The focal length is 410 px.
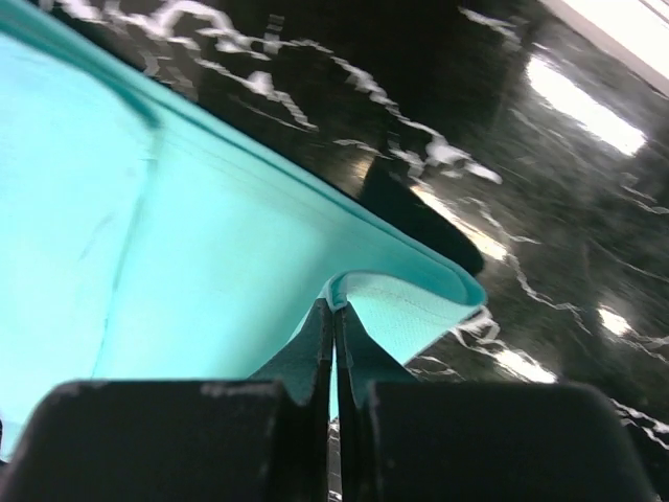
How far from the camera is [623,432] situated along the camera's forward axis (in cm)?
3.2

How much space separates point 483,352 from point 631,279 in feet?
0.244

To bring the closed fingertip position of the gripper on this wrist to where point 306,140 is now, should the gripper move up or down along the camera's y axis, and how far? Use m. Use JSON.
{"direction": "up", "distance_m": 0.063}

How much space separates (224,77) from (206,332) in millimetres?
165

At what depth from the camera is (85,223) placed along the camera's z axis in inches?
8.50

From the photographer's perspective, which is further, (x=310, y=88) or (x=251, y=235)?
(x=251, y=235)

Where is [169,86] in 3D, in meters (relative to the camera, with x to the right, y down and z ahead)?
(-0.065, -0.065, 0.155)

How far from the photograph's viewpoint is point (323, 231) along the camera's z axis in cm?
18.3

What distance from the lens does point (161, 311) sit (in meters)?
0.256

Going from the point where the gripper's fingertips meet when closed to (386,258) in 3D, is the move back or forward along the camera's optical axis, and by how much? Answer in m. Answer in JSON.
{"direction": "forward", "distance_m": 0.026}

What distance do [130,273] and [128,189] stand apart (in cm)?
6.5

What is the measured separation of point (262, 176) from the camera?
0.173 meters

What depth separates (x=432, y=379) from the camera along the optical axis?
23.0 centimetres

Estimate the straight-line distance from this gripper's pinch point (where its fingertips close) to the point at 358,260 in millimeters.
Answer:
38

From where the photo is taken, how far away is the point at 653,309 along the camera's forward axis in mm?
165

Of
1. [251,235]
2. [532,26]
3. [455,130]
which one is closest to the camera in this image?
[532,26]

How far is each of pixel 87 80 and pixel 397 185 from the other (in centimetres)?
12.8

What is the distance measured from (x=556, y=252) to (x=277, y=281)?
130 mm

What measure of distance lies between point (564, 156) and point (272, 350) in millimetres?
188

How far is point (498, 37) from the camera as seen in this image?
0.390ft

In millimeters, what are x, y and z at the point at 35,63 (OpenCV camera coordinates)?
(-118, -75, 158)

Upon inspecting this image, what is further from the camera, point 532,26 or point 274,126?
point 274,126

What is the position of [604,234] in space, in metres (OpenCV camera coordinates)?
(0.098, -0.008, 0.149)

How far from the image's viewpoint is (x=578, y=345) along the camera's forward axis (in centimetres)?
18.7

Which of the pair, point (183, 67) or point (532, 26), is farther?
point (183, 67)

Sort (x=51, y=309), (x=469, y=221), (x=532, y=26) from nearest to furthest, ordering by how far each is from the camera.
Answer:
(x=532, y=26) < (x=469, y=221) < (x=51, y=309)

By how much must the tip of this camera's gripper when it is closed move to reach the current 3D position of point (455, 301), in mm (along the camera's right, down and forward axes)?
(49, 0, 18)
